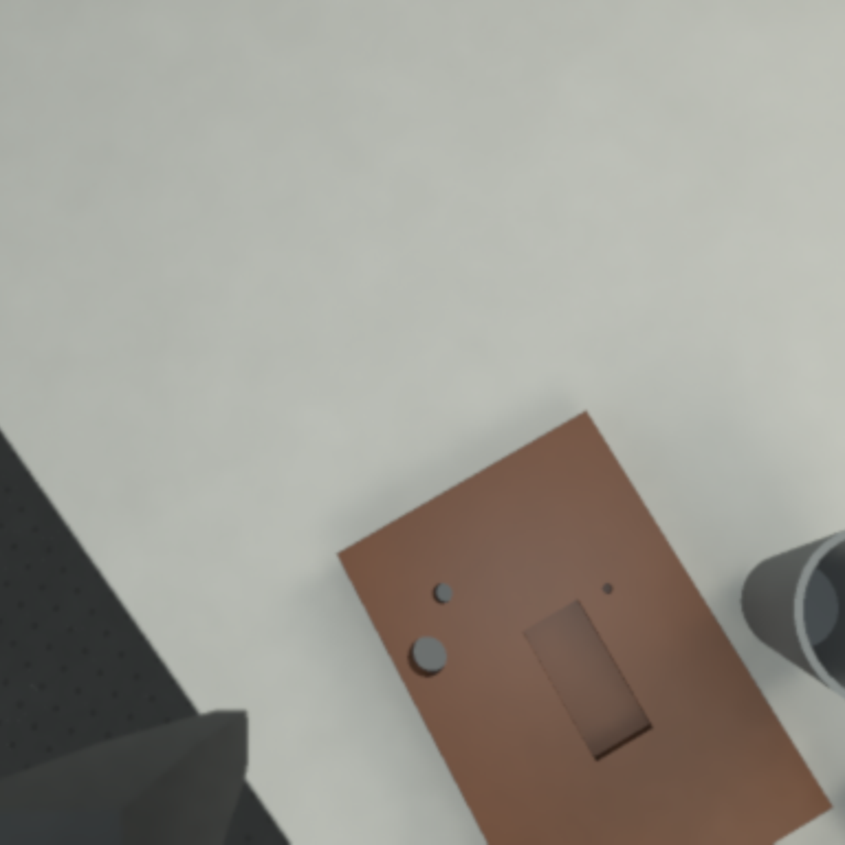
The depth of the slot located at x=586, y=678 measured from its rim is 1 cm.
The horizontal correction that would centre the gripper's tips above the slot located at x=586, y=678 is 4 cm.
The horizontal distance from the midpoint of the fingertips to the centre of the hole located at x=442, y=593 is 4 cm.
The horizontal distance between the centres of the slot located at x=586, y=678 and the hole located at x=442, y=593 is 8 cm.
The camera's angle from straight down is 13 deg.
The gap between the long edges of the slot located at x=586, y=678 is 3 cm.
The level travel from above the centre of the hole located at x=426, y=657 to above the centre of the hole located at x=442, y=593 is 3 cm.
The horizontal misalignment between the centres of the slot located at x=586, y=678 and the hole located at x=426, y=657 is 8 cm.
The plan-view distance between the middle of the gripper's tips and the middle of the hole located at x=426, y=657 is 5 cm.
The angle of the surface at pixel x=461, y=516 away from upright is 90 deg.
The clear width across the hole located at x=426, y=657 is 2 cm.
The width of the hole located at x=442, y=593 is 1 cm.
